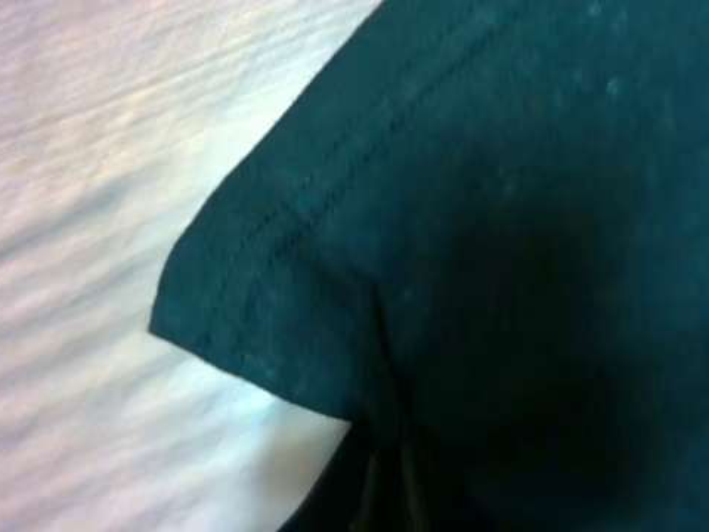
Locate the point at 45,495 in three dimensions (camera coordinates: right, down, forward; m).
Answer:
(-0.068, 0.051, 0.111)

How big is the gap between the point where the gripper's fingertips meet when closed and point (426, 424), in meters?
0.011

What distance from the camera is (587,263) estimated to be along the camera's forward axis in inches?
3.77

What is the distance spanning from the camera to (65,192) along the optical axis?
0.109 metres

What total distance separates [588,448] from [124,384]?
0.101 metres

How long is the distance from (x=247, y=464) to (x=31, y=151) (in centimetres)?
8.3

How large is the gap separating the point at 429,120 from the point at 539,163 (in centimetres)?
2.4

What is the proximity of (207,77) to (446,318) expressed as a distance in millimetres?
72

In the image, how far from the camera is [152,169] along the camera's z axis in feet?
0.348

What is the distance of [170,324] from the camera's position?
0.106 meters

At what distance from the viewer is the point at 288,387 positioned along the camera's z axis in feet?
0.331

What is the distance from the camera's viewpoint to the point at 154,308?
10.6 cm

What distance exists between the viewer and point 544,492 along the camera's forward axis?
98 millimetres

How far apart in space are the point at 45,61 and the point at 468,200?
9.8 cm

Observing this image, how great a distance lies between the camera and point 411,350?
0.101 m

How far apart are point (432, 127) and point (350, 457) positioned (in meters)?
0.065

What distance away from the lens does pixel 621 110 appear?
93 mm

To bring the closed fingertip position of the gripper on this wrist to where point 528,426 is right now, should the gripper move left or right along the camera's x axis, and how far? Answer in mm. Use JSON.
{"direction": "right", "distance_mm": 30}

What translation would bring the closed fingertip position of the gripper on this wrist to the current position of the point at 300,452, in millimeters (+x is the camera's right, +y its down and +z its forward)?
(-18, 5, 8)

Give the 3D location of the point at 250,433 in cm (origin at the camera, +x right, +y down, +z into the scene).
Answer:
(-2.2, 3.6, 10.4)

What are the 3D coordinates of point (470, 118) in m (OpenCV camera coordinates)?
(0.024, -0.030, 0.097)
